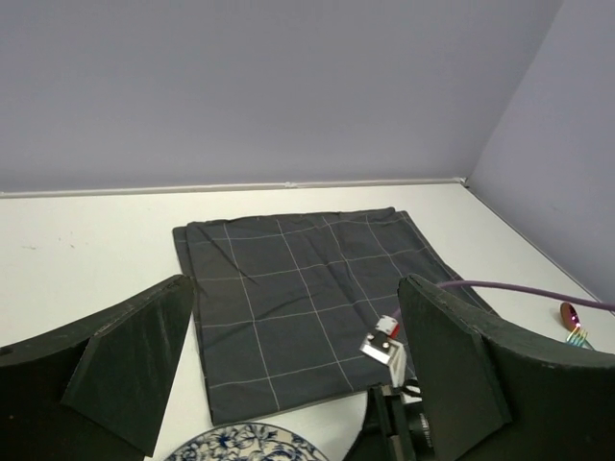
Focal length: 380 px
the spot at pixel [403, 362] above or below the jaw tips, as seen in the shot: Below.
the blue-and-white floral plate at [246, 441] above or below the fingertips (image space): Below.
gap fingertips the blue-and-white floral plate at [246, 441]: 0.297 m.
